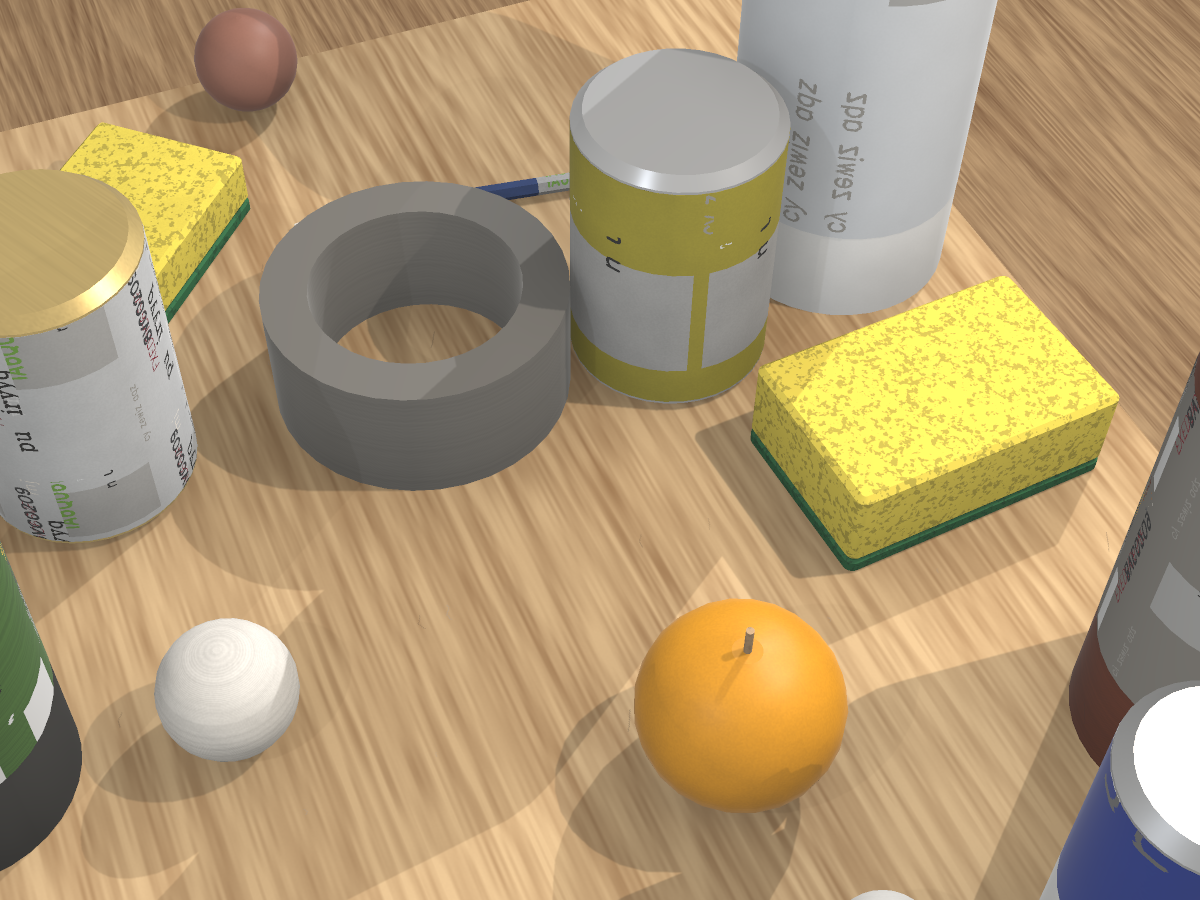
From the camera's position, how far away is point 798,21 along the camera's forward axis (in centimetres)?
58.6

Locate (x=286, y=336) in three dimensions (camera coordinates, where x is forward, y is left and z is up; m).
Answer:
(0.601, 0.107, 0.039)

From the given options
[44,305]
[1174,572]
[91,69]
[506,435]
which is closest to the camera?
[1174,572]

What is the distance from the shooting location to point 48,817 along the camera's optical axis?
1.731 ft

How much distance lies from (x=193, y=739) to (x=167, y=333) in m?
0.14

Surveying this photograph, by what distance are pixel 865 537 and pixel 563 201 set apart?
0.701 feet

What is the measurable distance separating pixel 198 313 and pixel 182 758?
19.6 centimetres

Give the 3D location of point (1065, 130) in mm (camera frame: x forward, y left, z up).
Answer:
(2192, -582, 399)

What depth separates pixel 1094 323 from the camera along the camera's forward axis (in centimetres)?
197.5

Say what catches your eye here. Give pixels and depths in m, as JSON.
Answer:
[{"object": "ball", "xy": [227, 690], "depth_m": 0.519}]

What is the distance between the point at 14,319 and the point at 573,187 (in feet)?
0.62

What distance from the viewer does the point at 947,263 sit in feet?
2.29

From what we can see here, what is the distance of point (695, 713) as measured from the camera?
502 mm

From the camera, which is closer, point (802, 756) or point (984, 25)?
point (802, 756)

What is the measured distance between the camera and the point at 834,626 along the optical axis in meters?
0.58

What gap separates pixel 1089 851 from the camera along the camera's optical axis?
42.1 centimetres

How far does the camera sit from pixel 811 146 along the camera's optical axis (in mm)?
619

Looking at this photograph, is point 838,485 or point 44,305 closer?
point 44,305
